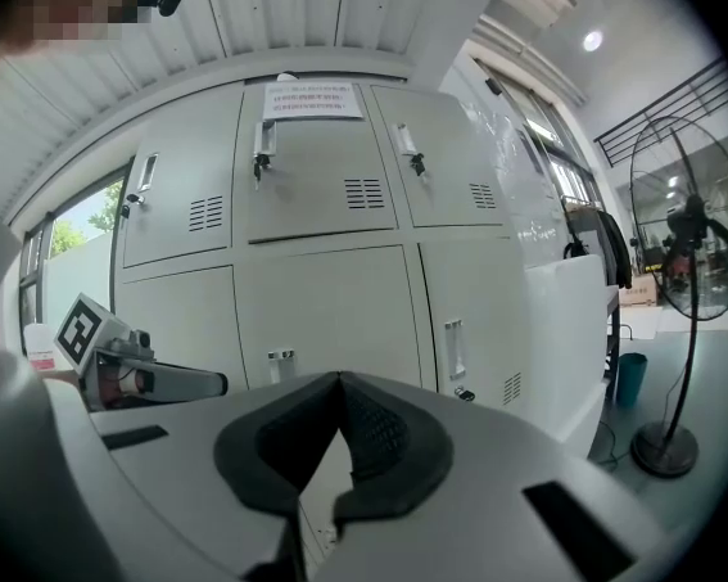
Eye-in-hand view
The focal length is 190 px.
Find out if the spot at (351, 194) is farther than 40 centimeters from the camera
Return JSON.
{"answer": false}
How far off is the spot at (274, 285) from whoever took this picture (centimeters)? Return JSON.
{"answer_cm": 28.7}
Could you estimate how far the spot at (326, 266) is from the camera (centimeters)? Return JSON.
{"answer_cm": 30.7}
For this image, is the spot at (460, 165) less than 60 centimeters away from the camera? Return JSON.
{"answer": true}
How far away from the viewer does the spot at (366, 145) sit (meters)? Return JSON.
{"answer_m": 0.336}
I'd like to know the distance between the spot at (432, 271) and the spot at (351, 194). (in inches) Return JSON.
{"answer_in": 7.9}
